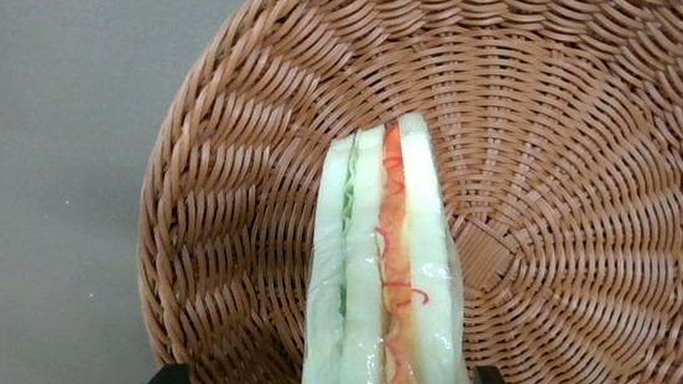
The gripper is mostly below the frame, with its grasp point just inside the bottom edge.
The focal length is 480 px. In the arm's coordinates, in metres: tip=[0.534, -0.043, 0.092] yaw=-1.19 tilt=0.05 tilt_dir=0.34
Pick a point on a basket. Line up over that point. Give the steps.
Basket: pixel (590, 164)
Where the gripper would land: (335, 373)
Offset right in the image: about 0.118 m
Offset up in the image: about 0.069 m
Image right, in the arm's axes = (cos(yaw), sin(yaw)) = (cos(-1.19), sin(-1.19)) = (0.372, -0.928)
Image up, in the arm's axes = (-sin(yaw), cos(yaw)) = (0.928, 0.372)
Move = offset right * image right + offset up * image up = 0.118 * (0.372, -0.928) + 0.069 * (0.928, 0.372) = (0.108, -0.084) m
Target = tip + move = (0.534, -0.043) + (0.108, -0.084) = (0.642, -0.127) m
Distance to move = sqrt(0.108^2 + (-0.084)^2) = 0.137 m
Lined up before moving (within 0.02 m)? 0.137 >= 0.02, so no
